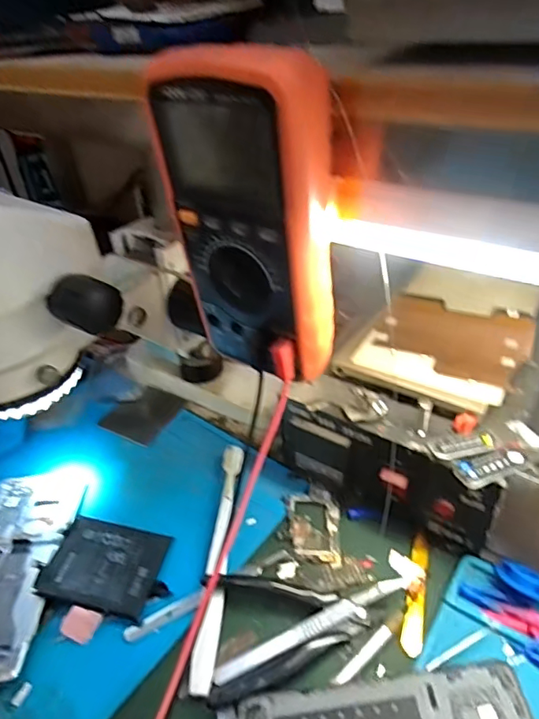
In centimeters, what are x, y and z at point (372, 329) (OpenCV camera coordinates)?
(8.2, -2.4, 40.9)

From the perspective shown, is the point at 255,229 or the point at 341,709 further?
the point at 341,709

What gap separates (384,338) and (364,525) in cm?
14.3

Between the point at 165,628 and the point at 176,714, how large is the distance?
5.2 centimetres

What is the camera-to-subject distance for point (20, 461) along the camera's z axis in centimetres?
46.5

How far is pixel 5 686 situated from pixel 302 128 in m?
0.359

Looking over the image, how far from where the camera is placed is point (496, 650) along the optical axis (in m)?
0.306

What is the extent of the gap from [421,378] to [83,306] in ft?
0.752

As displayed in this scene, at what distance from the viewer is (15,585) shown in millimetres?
367

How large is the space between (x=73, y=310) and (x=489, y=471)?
10.30 inches

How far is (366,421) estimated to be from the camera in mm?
354

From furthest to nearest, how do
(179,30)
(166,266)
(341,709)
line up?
(166,266), (179,30), (341,709)

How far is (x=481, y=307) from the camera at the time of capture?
0.425 metres

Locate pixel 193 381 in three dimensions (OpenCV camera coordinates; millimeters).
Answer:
(-75, 21, 509)

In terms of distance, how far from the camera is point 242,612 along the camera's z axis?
34.4cm

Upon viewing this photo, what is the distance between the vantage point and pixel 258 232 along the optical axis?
257 millimetres

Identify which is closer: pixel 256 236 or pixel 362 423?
pixel 256 236

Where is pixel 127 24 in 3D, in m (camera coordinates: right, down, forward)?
(-0.093, -0.220, 0.338)

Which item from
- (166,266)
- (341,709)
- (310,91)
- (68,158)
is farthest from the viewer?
(68,158)

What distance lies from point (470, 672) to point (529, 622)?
0.054 metres

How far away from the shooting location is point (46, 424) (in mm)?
498

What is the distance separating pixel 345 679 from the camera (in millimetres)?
304

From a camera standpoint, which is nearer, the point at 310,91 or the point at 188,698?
the point at 310,91
